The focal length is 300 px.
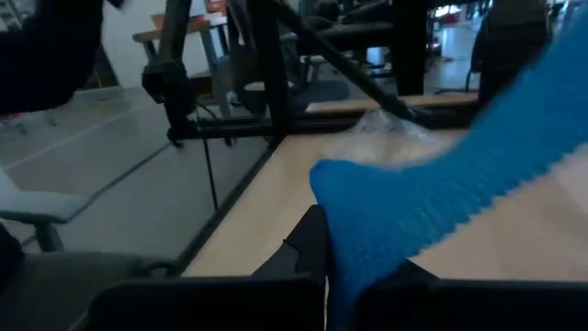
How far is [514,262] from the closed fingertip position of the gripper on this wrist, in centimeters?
23.0

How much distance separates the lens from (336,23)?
95.7cm

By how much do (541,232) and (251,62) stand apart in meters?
1.545

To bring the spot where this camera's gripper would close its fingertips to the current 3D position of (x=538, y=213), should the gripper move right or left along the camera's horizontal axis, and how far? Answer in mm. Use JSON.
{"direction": "right", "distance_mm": 228}

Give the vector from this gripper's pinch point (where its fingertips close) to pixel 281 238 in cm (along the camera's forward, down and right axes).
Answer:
(21.7, 6.0, -2.7)

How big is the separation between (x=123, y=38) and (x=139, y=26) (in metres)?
0.366

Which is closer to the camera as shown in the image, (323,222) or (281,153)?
(323,222)

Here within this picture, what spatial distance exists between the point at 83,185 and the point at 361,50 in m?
2.343

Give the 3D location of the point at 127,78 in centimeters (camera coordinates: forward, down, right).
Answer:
(472.0, -141.0, -271.0)

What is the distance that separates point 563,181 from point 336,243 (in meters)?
0.373

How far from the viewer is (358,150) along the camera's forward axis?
0.469 meters

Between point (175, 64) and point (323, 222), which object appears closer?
point (323, 222)

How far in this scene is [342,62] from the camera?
19.13 inches

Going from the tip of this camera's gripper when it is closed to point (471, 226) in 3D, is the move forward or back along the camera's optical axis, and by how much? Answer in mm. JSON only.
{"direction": "forward", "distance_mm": 181}

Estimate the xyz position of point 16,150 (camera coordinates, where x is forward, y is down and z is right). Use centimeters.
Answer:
(334.2, -18.7, -318.0)

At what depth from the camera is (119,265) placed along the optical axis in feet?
1.104

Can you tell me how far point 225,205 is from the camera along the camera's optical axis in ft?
1.315

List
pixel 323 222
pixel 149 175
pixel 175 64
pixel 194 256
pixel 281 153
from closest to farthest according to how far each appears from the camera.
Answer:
pixel 323 222
pixel 194 256
pixel 281 153
pixel 175 64
pixel 149 175

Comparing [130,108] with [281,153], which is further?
[130,108]

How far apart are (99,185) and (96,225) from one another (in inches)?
23.75

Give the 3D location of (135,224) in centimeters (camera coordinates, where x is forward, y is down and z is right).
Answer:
(166.6, 32.7, -90.8)

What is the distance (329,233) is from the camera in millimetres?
84

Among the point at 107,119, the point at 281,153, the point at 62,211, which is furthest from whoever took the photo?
the point at 107,119

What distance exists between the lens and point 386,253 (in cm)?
6.7

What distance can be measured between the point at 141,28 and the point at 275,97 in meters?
4.674

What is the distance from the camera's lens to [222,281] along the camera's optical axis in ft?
0.117

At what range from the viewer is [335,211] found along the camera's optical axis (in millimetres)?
93
